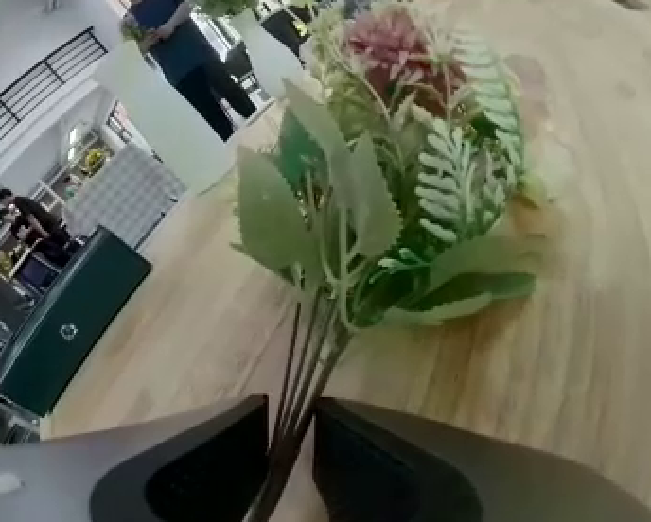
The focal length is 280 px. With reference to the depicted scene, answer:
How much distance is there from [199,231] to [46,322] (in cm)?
21.7

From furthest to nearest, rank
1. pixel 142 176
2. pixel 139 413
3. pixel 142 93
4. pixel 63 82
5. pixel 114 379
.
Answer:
pixel 63 82 → pixel 142 176 → pixel 142 93 → pixel 114 379 → pixel 139 413

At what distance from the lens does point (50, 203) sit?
4597 millimetres

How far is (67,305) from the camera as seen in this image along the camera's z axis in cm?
25.6

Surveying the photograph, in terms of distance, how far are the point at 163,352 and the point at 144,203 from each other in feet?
6.397

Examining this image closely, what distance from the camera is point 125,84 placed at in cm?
29.8

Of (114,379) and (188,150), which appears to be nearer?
(114,379)

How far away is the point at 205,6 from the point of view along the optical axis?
443 millimetres

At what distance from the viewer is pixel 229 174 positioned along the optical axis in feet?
1.334

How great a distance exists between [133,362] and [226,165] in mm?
310

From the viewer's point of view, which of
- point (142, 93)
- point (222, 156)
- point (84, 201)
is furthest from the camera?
point (84, 201)

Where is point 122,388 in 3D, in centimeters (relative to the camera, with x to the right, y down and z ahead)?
(-18.2, 11.7, 20.9)

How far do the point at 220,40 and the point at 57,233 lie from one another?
4.183 m

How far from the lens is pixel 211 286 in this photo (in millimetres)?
239

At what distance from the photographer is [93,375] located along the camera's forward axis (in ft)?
0.801

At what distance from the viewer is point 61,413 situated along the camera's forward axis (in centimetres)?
23.3

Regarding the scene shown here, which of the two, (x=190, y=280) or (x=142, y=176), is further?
(x=142, y=176)

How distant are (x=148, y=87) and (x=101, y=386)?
15.05 inches

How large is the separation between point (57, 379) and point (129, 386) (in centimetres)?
16.1

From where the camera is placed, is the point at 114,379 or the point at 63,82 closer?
the point at 114,379

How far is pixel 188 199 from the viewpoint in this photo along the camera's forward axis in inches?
17.40

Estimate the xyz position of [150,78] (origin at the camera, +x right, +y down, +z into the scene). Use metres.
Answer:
(-0.237, -0.256, 0.314)

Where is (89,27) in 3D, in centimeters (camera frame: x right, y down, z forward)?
(-528.4, -547.5, 417.1)
